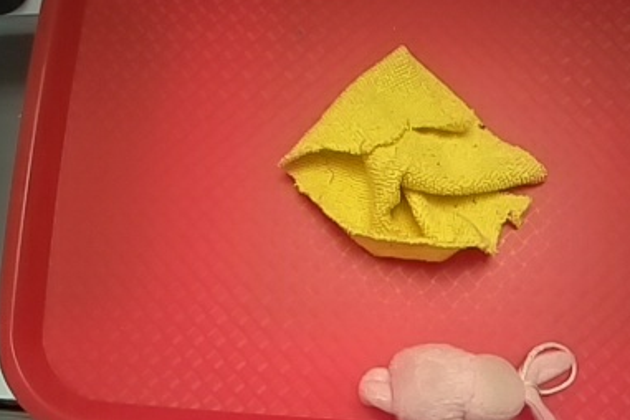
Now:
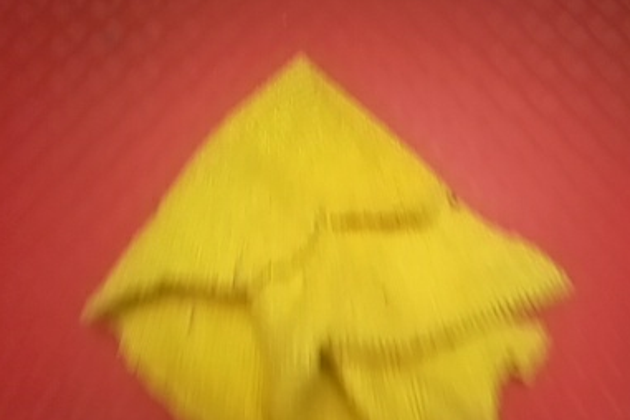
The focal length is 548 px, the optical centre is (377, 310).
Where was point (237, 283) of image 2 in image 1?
[360, 153]
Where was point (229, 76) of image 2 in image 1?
[361, 57]
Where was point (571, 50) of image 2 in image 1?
[560, 49]
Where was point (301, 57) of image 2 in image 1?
[402, 47]
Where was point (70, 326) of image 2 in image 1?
[263, 181]
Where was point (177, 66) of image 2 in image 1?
[334, 50]
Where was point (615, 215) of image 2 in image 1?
[582, 144]
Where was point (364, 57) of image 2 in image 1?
[437, 49]
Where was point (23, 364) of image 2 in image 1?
[235, 199]
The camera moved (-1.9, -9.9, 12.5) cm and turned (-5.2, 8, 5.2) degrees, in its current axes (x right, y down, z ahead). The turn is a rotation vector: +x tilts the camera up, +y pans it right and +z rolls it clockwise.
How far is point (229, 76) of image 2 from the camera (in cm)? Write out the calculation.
In image 1: (361, 57)
Lens distortion: small
Corrected for the turn = (361, 57) rotated by (5.2, -8, -5.2) degrees = (254, -5)
Parallax in y = -5 − 76 = -81 px
Pixels from centre = -5 − 310 = -315 px
Depth = (focal length × move down − pixels from centre × move ahead) / parallax = (548 × (-9.9) − (-315) × 12.5) / (-81) = (-5425.2 − (-3937.5)) / (-81) = -1487.7 / (-81) = 18.4 cm
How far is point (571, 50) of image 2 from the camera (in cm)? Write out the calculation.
In image 1: (560, 49)
Lens distortion: too large to triangulate
Depth ≈ 18.8 cm
